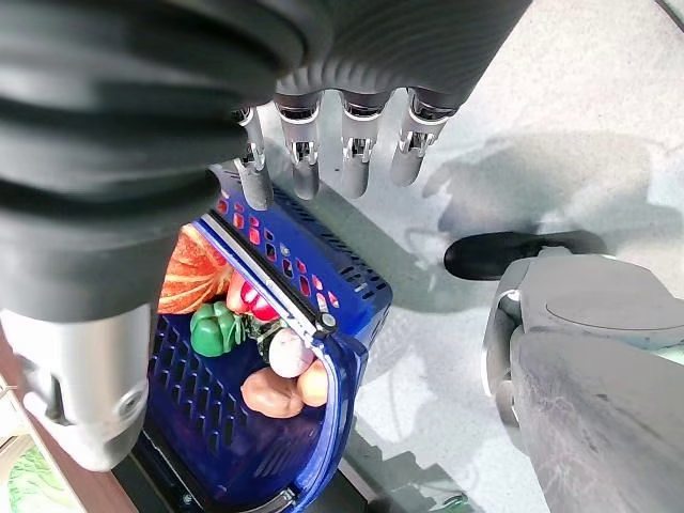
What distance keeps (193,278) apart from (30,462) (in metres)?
0.281

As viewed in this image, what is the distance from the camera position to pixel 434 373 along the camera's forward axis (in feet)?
2.039

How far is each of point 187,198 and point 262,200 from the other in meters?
0.119

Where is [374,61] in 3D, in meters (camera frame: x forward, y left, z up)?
(0.085, -0.012, 0.053)

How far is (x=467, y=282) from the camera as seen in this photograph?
1.853 ft

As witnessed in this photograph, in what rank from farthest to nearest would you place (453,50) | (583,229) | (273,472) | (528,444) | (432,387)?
(432,387), (583,229), (273,472), (528,444), (453,50)

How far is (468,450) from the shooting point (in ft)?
2.051

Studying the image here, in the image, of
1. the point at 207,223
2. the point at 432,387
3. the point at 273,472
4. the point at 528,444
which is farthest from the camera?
the point at 432,387

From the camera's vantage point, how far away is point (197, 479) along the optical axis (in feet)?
1.300

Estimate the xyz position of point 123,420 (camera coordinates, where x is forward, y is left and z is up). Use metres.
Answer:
(0.064, 0.037, -0.027)

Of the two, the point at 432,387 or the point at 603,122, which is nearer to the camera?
the point at 603,122

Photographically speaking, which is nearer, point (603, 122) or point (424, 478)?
point (603, 122)

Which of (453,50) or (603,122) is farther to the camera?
(603,122)

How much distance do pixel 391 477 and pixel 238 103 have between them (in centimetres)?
79.6

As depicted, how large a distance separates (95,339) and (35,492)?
1.706 ft

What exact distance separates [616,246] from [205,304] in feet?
1.922

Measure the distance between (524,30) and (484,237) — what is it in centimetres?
28.5

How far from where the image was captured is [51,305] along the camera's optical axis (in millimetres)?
46

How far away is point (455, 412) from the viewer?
0.620 m

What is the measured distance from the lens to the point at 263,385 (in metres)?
0.491

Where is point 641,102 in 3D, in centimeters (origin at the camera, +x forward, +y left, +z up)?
(42.9, -40.2, 22.0)

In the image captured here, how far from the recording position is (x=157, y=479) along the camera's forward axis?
380mm

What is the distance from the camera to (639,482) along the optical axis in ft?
0.299
